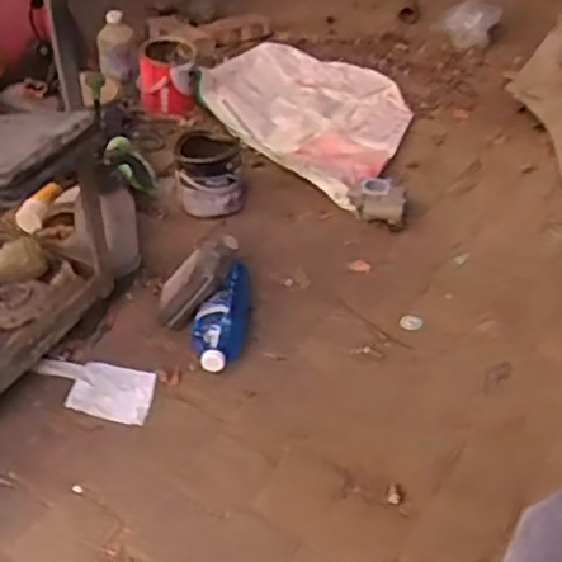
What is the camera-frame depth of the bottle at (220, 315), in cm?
143.0
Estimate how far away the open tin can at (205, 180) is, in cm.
169.1
